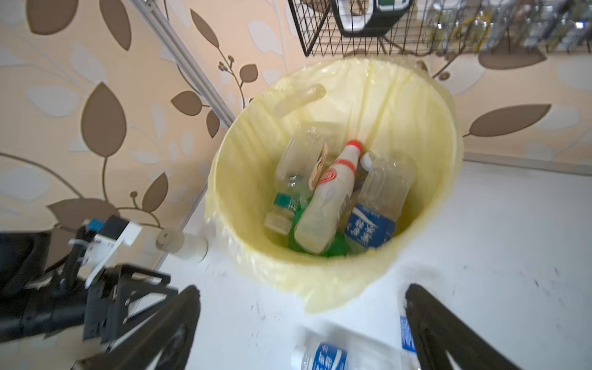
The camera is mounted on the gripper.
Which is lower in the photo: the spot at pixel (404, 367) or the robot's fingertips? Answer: the spot at pixel (404, 367)
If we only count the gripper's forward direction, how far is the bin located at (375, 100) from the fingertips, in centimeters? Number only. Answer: 25.5
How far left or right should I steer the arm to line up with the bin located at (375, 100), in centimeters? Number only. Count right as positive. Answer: +10.4
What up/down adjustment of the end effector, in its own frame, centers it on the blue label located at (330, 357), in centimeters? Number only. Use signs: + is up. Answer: -29.9
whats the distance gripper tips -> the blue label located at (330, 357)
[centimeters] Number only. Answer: 32.4
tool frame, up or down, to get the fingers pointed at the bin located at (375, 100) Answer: up
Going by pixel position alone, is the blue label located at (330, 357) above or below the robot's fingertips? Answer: below
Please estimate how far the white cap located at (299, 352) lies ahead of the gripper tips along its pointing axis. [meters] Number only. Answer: 0.149
